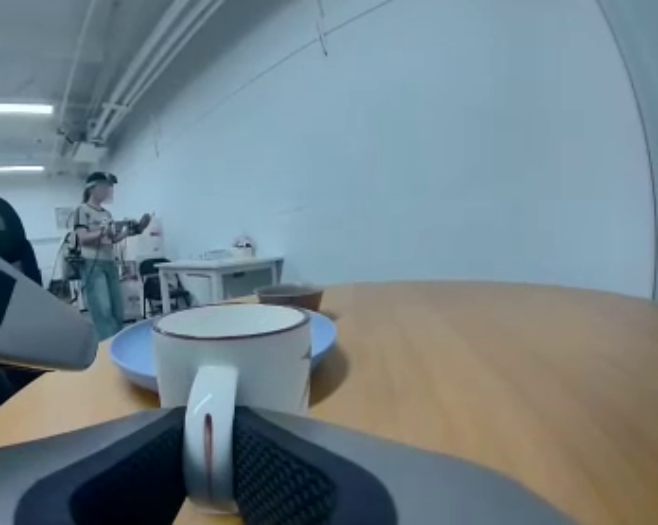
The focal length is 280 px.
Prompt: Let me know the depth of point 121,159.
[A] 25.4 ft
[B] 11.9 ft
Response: [B]

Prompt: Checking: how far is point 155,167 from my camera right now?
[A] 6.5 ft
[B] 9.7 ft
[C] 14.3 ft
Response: [B]

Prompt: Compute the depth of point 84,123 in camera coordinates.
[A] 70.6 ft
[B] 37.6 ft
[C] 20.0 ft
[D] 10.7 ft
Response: [D]

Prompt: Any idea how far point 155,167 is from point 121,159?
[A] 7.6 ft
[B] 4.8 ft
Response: [B]

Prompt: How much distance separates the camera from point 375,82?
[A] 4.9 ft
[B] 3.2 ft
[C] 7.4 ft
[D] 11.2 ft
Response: [A]

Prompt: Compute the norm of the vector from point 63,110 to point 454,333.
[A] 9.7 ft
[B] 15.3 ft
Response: [B]

